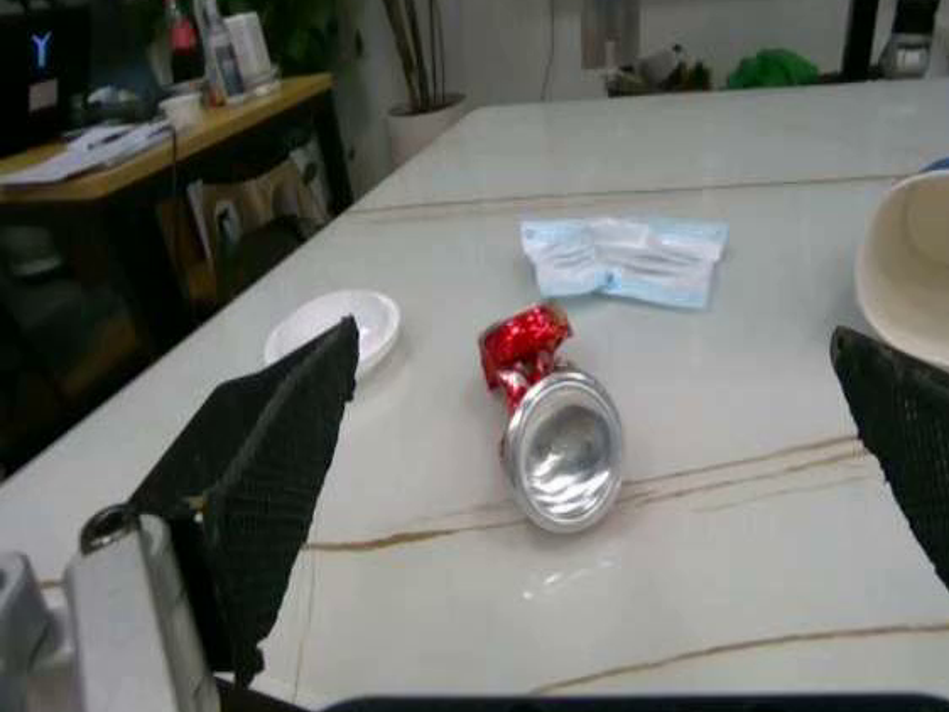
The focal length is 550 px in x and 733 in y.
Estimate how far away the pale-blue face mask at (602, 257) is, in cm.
43.1
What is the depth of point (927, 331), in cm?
31.5
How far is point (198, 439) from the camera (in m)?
0.081
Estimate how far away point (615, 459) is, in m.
0.249
